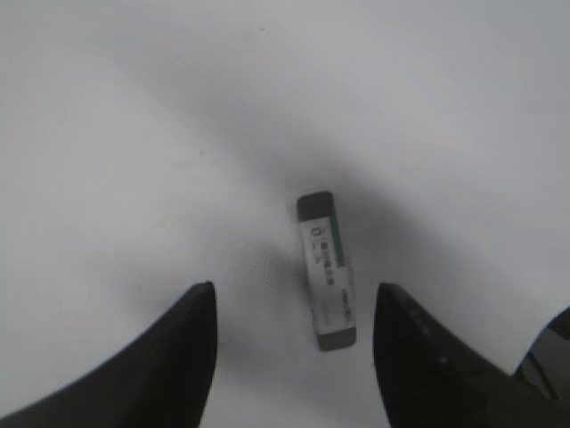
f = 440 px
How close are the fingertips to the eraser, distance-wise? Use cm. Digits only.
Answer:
5.7
